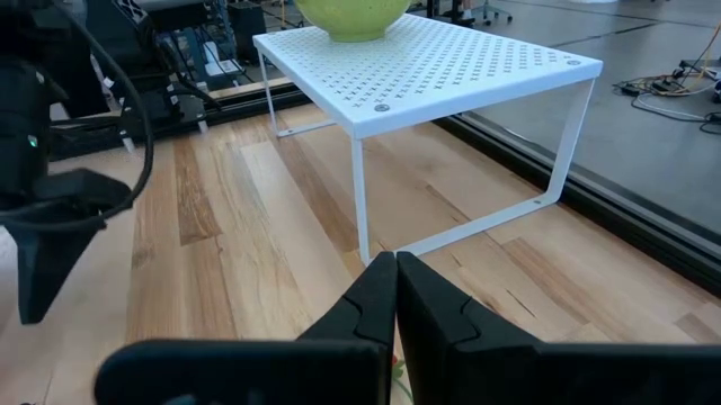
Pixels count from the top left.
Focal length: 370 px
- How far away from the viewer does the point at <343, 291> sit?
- Approximately 295 millimetres
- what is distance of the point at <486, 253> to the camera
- Approximately 318 millimetres
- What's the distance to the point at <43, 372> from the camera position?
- Approximately 251 millimetres
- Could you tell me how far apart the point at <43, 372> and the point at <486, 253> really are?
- Approximately 344 millimetres
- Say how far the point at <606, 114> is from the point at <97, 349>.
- Approximately 3164 millimetres
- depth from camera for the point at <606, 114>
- Approximately 2627 millimetres
